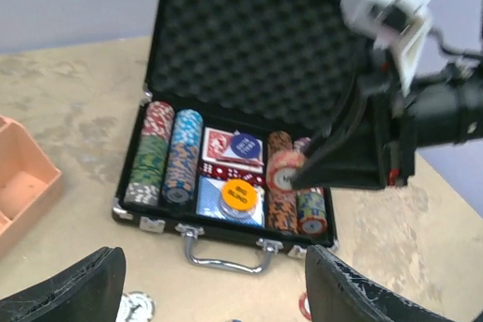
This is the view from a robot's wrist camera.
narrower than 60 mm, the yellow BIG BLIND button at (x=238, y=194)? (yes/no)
Yes.
